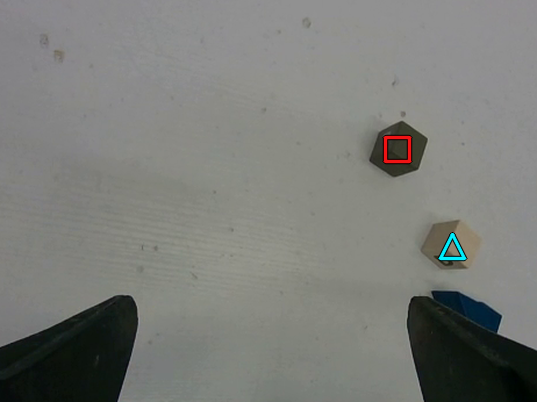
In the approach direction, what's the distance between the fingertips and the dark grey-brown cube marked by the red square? 210 mm
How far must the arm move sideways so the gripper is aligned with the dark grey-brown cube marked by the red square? Right by 91 mm
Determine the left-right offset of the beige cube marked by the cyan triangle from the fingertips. Right by 138 mm
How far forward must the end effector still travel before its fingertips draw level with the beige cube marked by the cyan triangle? 166 mm
